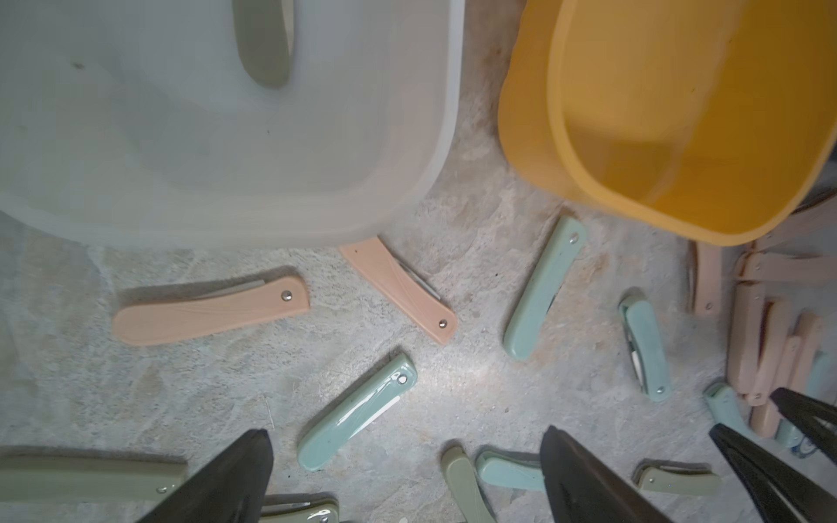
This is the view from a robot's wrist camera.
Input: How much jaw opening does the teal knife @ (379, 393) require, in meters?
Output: 0.022 m.
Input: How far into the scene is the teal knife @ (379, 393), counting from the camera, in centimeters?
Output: 19.3 cm.
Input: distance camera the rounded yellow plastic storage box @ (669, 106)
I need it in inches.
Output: 7.5 in.
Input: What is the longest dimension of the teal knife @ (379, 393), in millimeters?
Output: 95 mm.
